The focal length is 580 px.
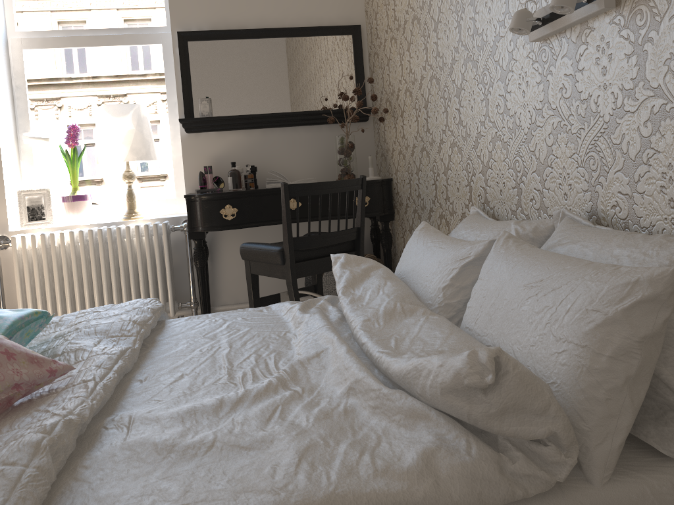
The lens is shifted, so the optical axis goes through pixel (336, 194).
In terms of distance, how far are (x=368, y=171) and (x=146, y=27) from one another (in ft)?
5.32

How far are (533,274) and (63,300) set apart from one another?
109 inches

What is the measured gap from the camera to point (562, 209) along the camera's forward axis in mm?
1415

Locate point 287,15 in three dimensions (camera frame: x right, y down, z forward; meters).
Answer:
(-0.29, -1.04, 3.38)

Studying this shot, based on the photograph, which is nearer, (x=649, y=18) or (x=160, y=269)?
(x=649, y=18)

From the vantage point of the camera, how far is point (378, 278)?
5.33ft

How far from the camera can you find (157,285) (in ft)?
10.8

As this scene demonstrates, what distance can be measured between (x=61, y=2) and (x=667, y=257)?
353 centimetres

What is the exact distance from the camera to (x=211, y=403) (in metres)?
1.05

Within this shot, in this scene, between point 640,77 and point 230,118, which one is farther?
point 230,118

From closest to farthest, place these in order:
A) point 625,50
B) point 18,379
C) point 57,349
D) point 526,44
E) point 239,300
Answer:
1. point 18,379
2. point 625,50
3. point 57,349
4. point 526,44
5. point 239,300

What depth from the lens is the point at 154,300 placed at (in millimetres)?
1771

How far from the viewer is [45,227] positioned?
128 inches

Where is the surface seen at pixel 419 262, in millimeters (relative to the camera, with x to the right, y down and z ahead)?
(235, 195, 1652)

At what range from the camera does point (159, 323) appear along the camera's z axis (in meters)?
1.73

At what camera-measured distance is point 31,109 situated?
3.40 m

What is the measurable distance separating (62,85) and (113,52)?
35 cm

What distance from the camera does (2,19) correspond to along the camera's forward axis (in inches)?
131

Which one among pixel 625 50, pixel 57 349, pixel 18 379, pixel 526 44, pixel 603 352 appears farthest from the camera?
pixel 526 44

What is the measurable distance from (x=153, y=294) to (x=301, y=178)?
3.45 feet

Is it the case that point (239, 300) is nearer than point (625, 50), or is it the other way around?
point (625, 50)

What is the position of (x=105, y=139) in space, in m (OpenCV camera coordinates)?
(-1.27, -0.30, 3.19)

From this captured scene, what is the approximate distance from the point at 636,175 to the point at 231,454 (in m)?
0.96
